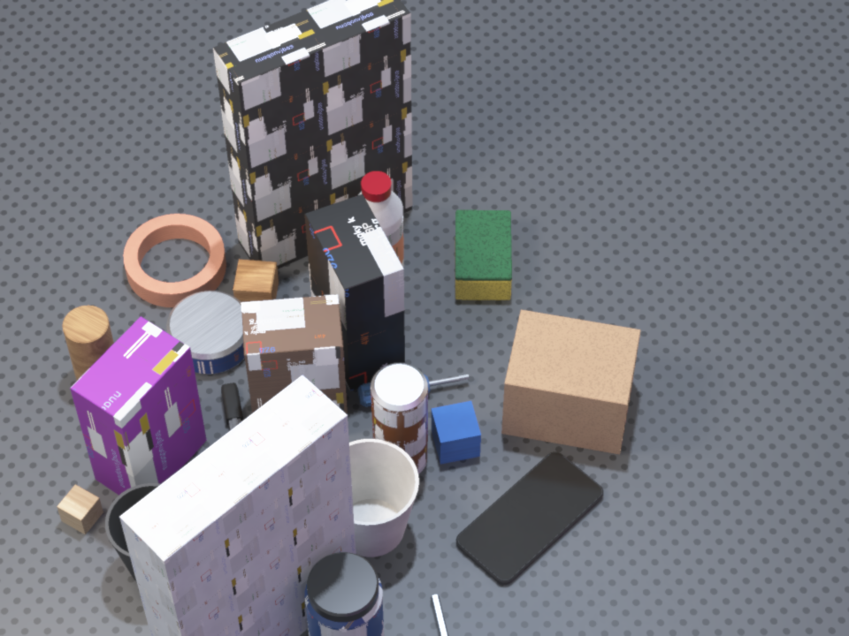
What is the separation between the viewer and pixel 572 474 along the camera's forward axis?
1.888 metres

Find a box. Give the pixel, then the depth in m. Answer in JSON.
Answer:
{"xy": [294, 347], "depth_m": 1.795}

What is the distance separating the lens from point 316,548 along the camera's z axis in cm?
170.1

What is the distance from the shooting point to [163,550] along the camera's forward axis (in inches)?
59.39

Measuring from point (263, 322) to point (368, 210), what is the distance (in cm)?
15.4

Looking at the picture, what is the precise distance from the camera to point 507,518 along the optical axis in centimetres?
186.0

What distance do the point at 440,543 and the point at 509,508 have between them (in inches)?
2.96

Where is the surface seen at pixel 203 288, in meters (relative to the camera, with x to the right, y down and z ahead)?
(-0.228, -0.031, 2.006)

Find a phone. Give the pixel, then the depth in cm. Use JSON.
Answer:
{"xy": [529, 518], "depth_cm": 186.0}

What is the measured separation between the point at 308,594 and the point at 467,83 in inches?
28.74

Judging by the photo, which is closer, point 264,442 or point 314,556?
point 264,442

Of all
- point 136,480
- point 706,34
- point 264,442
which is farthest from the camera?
point 706,34

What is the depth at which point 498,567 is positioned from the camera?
1.830 m

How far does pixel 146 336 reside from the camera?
1.792 m

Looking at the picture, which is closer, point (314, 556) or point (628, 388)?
point (314, 556)

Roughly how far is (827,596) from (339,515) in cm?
47.9

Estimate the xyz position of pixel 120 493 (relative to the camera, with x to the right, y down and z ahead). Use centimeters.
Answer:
(-29.4, 17.0, 187.6)

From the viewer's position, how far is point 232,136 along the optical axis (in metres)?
1.894

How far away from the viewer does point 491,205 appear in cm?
209.1
